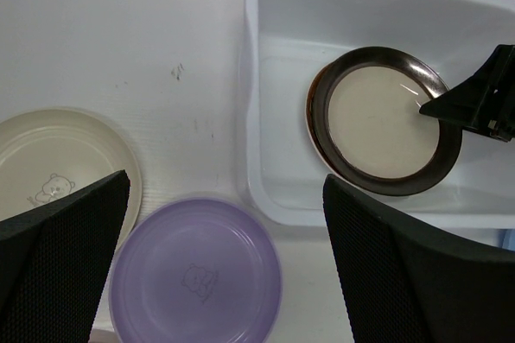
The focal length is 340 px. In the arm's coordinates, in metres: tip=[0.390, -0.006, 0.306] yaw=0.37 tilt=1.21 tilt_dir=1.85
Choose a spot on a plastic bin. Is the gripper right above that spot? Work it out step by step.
Plastic bin: pixel (316, 6)
Going straight down, the gripper lands at: (177, 223)
Offset right in the picture ≈ 0.163 m
Offset up in the picture ≈ 0.288 m
Picture right, in the arm's axes = (cos(yaw), sin(yaw)) = (cos(0.37), sin(0.37)) = (0.932, 0.362)
Picture up, in the arm's axes = (-sin(yaw), cos(yaw)) = (-0.362, 0.932)
Move = offset right * picture right + offset up * picture up = 0.163 * (0.932, 0.362) + 0.288 * (-0.362, 0.932) = (0.048, 0.327) m
Goal = tip + move = (0.390, -0.006) + (0.048, 0.327) = (0.438, 0.321) m
Length of the move = sqrt(0.048^2 + 0.327^2) = 0.331 m
Lined up (within 0.02 m)? 0.331 >= 0.02, so no
